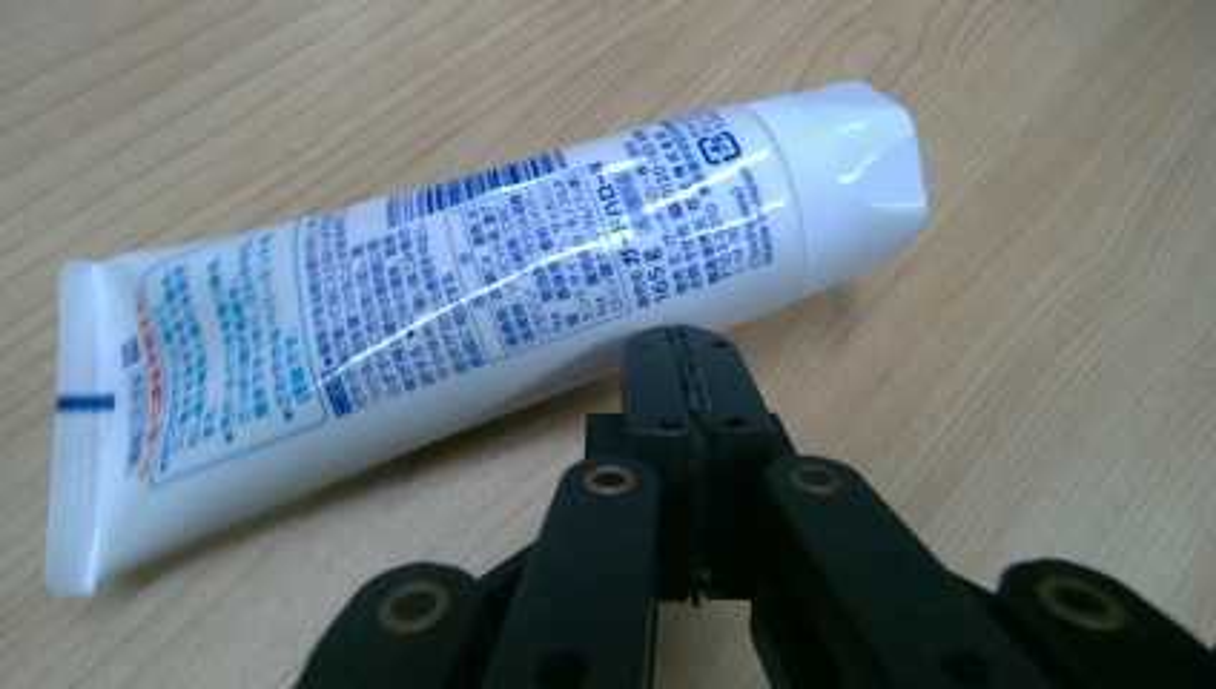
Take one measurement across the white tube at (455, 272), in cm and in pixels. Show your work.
Real size ≈ 16.4 cm
Edge pixels: (56, 439), (880, 95)
Size in the image = sqrt((880 - 56)^2 + (439 - 95)^2) = 893 px
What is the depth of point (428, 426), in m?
0.108
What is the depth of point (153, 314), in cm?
10.7
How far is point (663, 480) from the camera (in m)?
0.077
